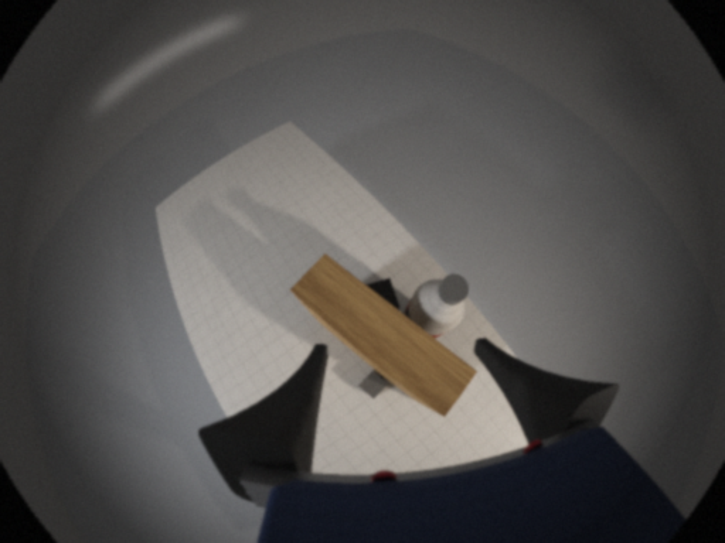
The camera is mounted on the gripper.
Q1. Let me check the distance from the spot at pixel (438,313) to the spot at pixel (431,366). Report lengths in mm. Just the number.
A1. 60

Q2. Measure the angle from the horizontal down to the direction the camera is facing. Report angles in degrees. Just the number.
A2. 67

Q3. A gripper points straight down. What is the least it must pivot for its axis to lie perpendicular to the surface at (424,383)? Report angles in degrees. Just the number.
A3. 0

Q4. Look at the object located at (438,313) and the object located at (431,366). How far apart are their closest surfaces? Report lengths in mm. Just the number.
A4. 10

